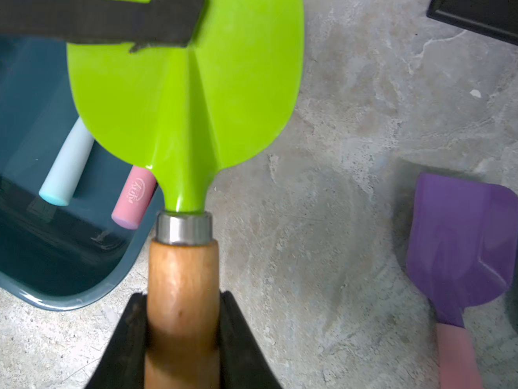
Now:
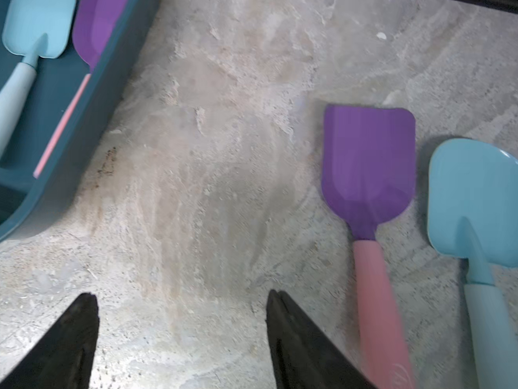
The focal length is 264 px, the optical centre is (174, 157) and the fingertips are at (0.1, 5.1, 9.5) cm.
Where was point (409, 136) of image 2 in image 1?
[511, 219]
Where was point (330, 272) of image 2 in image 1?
[409, 350]
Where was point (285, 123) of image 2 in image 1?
[365, 182]
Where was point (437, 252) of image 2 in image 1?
out of view
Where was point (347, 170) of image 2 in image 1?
[435, 246]
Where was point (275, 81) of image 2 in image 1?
[355, 133]
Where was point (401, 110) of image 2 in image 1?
[503, 188]
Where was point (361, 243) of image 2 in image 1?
[448, 327]
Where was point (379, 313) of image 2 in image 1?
out of view
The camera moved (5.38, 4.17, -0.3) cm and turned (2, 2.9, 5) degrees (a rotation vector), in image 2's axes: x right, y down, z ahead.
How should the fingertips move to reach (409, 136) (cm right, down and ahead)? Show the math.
Match in image 1: (511, 219)
Lens distortion: small
With the camera's turn undone = (511, 219) rotated by (-2, -2.9, -5) degrees = (484, 197)
Disparity in x = 484 − 409 = 75 px
Pixels from centre = 484 − 174 = 310 px
Depth = (focal length × move right − pixels from centre × move ahead) ÷ disparity = (264 × 5.38 − 310 × (-0.3)) ÷ 75 = (1420.32 − (-93)) ÷ 75 = 1513.32 ÷ 75 = 20.2 cm
Right of the camera = (x − centre x) × depth ÷ focal length = (409 − 174) × 20.2 ÷ 264 = 18.0 cm
Down from the camera = (y − centre y) × depth ÷ focal length = (136 − 157) × 20.2 ÷ 264 = -1.6 cm
Offset = (right, down, depth) − fingertips = (18.0, -1.6, 20.2) − (0.1, 5.1, 9.5) = (17.9, -6.7, 10.7) cm
Between the fingers? no
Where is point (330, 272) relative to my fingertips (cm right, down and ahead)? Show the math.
Match in image 1: (409, 350)
Lens distortion: small
With the camera's turn undone = (409, 350) rotated by (-2, -2.9, -5) degrees = (407, 335)
Disparity in x = 407 − 330 = 77 px
Pixels from centre = 407 − 174 = 233 px
Depth = (focal length × move right − pixels from centre × move ahead) ÷ disparity = (264 × 5.38 − 233 × (-0.3)) ÷ 77 = (1420.32 − (-69.9)) ÷ 77 = 1490.22 ÷ 77 = 19.4 cm
Right of the camera ≈ 11.5 cm
Down from the camera ≈ 7.9 cm
Offset = (right, down, depth) − fingertips = (11.5, 7.9, 19.4) − (0.1, 5.1, 9.5) = (11.4, 2.8, 9.9) cm
Between the fingers? no
